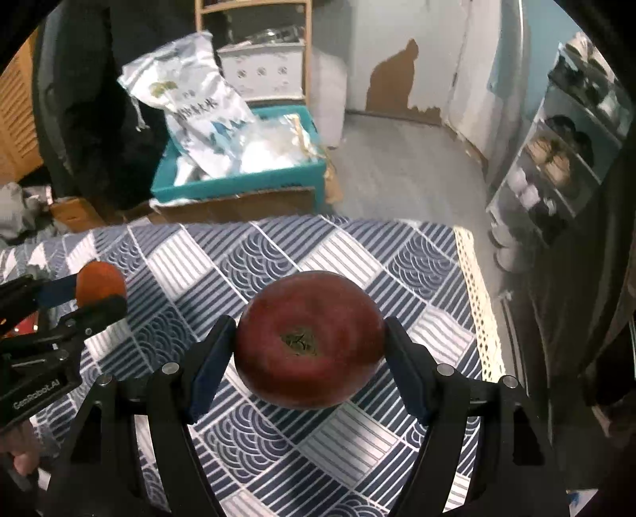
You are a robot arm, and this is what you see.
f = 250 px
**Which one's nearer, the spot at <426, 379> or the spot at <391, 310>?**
spot at <426, 379>

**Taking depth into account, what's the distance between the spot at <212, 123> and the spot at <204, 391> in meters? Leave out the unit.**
0.505

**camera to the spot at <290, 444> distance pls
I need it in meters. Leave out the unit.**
0.189

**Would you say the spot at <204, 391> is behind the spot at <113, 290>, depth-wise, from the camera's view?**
no

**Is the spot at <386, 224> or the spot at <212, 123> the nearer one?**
spot at <386, 224>

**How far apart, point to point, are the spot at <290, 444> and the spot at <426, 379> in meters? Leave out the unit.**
0.197

